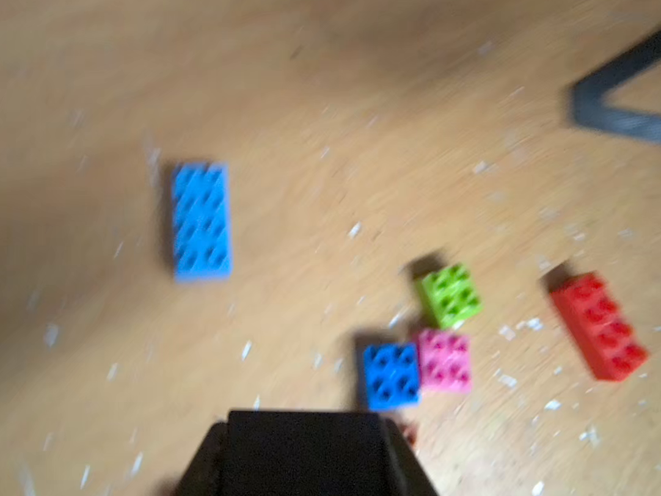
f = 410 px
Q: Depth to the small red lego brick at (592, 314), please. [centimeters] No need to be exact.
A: 28 centimeters from the camera.
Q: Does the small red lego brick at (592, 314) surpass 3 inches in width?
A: No
